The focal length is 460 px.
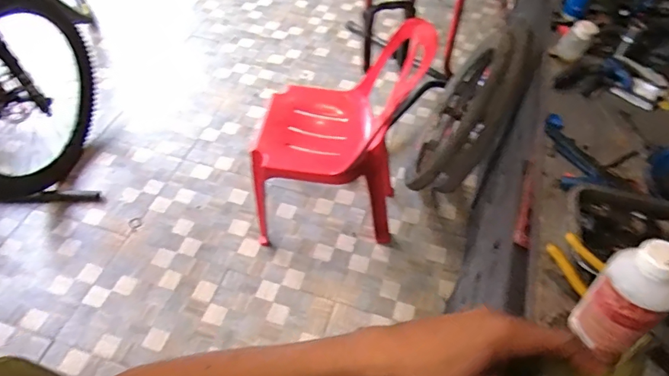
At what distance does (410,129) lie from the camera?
2.108 metres

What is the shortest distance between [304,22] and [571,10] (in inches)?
71.45

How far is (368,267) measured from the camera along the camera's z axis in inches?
65.90

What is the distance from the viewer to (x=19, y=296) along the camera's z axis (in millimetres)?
1561

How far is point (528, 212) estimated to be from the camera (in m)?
0.820

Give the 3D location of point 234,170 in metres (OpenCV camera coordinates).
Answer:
(-0.418, -0.075, 1.958)

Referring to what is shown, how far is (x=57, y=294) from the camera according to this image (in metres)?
1.584

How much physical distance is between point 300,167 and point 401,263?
1.823 ft

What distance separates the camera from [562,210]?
2.452 ft

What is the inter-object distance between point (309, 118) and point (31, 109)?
987mm

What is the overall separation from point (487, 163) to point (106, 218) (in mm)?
1420

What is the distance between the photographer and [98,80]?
214.1 centimetres

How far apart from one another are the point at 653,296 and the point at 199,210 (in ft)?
5.254

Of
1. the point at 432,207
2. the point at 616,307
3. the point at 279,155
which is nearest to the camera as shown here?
the point at 616,307

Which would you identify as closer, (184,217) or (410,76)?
(410,76)

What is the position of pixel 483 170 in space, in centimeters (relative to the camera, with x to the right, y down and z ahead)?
(54.6, -6.3, 167.1)

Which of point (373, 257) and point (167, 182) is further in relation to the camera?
point (167, 182)

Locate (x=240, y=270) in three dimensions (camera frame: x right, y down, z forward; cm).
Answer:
(-33.2, 29.3, 164.2)

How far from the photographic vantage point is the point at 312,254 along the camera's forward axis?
169.9 cm

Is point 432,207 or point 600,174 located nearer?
point 600,174

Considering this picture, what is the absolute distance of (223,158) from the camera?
1978 millimetres

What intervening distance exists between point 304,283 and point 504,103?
91.4 centimetres

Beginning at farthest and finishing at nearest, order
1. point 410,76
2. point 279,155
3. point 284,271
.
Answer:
1. point 284,271
2. point 279,155
3. point 410,76
